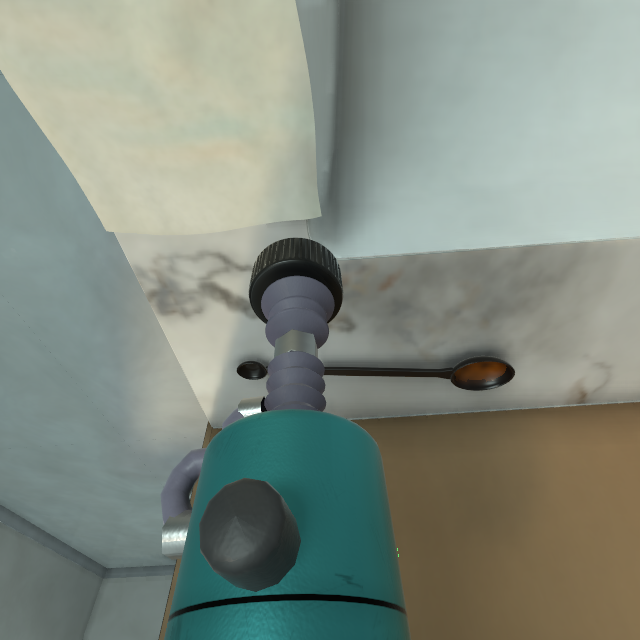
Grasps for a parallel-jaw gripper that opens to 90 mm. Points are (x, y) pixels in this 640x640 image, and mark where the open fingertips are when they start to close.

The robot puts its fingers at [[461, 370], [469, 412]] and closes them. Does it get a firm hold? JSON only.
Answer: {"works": false, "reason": "slips"}

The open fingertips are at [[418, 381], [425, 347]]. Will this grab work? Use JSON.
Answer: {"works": true}

